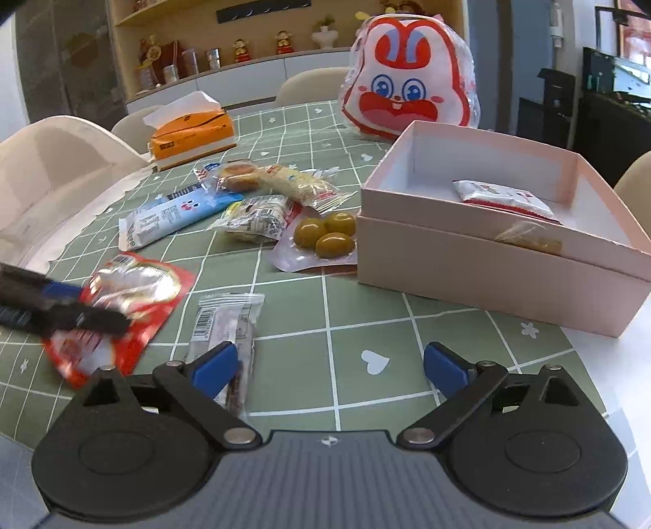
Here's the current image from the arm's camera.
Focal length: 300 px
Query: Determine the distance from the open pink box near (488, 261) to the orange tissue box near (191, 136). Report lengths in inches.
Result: About 20.1 inches, straight-line.
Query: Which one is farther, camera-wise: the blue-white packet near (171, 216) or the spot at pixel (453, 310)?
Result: The blue-white packet near (171, 216), by depth.
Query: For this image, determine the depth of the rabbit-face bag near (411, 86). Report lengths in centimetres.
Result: I'd say 35.7 centimetres.
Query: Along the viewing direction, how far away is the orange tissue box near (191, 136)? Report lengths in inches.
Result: 18.1 inches.
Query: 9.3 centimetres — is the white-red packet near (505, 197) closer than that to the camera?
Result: No
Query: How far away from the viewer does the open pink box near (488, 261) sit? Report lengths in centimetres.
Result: Its depth is about 15.0 centimetres.
